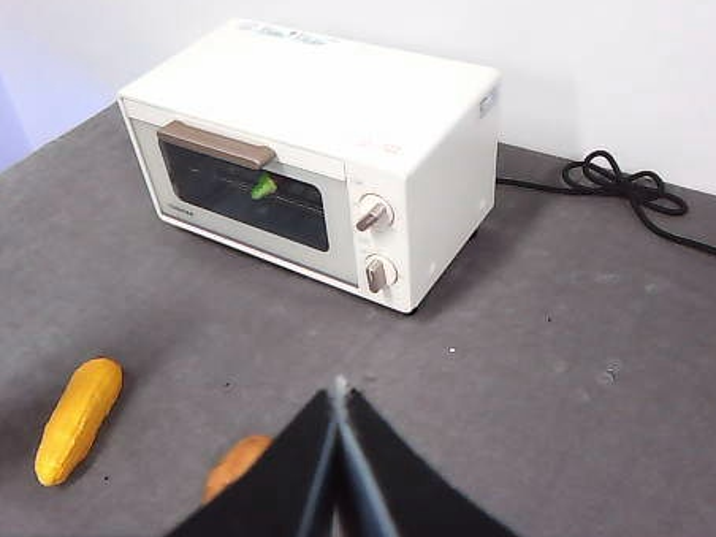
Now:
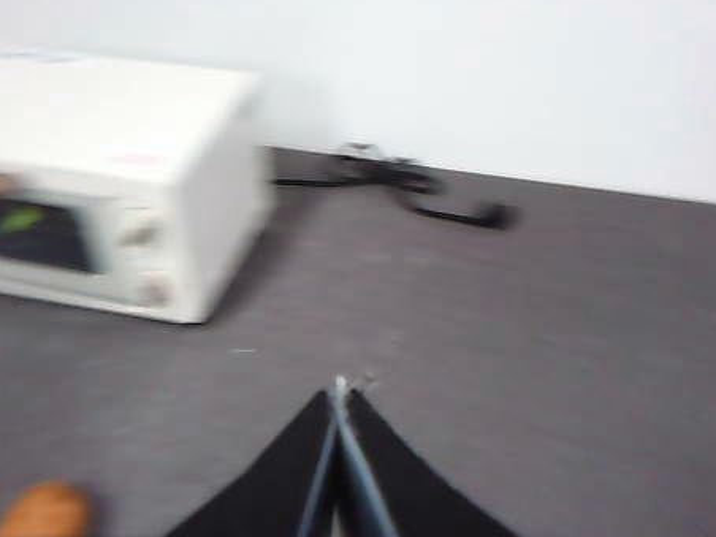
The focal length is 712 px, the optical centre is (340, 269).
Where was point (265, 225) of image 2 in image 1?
[490, 225]
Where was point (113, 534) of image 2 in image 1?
hidden
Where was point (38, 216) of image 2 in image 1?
[281, 188]
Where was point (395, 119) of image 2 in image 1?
[649, 131]
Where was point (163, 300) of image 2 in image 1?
[382, 285]
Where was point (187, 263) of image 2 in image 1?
[412, 255]
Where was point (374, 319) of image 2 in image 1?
[592, 342]
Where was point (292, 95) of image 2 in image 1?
[539, 95]
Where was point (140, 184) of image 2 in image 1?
[382, 174]
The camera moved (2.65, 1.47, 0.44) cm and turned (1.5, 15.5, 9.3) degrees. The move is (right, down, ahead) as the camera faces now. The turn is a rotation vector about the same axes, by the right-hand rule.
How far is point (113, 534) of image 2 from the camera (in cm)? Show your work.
Same point in image 1: hidden, so can't triangulate
Depth by eye ≈ 58.9 cm
